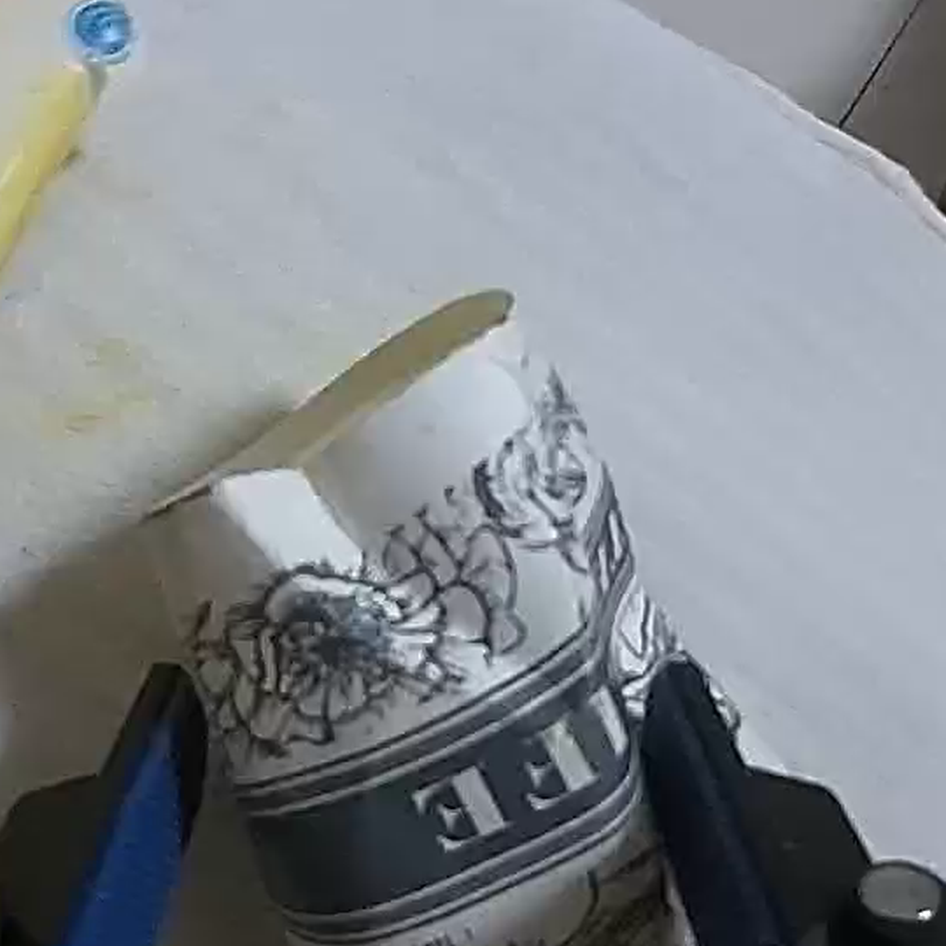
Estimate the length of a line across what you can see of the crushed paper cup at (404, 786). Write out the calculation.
True size ≈ 4.1 cm
Edge pixels: (253, 844), (641, 696)
Size in pixels = √((641 - 253)² + (844 - 696)²) = 415 px
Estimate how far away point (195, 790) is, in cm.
10.8
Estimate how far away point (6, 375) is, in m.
0.142
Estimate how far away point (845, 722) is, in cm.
15.9
